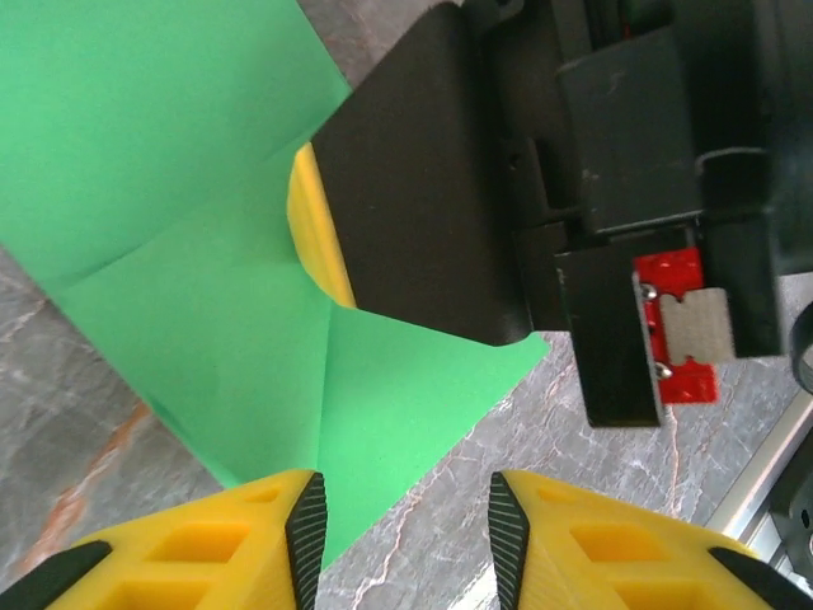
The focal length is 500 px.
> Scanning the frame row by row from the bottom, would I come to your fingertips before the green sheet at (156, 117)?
Yes.
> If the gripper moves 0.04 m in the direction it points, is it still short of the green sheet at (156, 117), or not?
Yes.
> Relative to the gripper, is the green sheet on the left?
Yes.
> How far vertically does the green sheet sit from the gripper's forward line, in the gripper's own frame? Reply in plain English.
The gripper-frame vertical offset from the gripper line to the green sheet comes out to 0.061 m up.
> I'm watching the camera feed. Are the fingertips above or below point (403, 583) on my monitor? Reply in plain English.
The fingertips appear above point (403, 583) in the 2D image.
